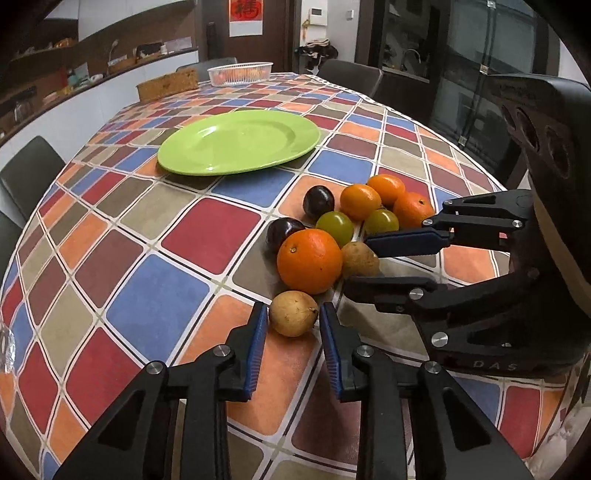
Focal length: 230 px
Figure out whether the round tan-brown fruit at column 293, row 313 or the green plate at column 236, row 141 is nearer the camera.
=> the round tan-brown fruit
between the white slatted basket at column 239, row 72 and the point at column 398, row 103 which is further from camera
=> the point at column 398, row 103
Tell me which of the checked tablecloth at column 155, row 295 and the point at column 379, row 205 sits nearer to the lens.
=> the checked tablecloth at column 155, row 295
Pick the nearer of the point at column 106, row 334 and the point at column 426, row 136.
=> the point at column 106, row 334
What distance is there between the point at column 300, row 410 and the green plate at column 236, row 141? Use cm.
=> 31.2 centimetres
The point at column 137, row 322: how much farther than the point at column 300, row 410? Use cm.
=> 2.5 centimetres
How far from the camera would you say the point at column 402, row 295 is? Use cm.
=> 10.5 centimetres
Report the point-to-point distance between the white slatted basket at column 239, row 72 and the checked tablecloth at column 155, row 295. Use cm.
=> 84.0 centimetres
